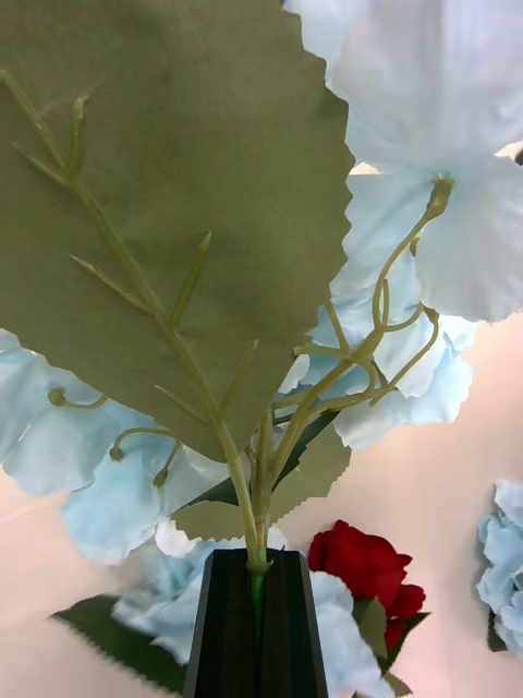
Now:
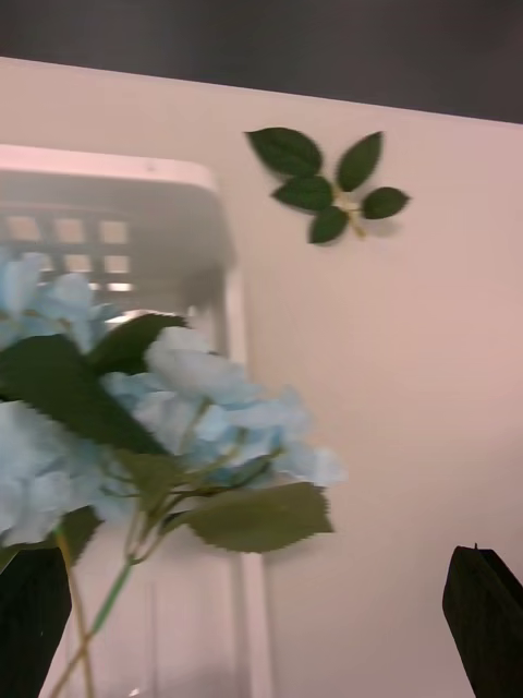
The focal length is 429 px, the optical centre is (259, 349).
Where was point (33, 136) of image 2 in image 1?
out of view
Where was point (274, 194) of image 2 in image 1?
out of view
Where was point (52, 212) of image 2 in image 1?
out of view
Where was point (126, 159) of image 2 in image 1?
out of view
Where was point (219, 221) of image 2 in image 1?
out of view
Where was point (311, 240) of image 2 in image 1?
out of view
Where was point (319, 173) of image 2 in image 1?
out of view
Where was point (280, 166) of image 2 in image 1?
out of view
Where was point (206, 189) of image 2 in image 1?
out of view
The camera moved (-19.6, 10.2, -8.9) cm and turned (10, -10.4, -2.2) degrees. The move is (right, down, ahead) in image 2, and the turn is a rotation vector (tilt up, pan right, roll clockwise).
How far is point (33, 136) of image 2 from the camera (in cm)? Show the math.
Match in image 1: out of view, so can't triangulate
Estimated depth ≈ 33.5 cm
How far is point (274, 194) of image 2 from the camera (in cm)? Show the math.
Match in image 1: out of view, so can't triangulate
Estimated depth ≈ 37.8 cm
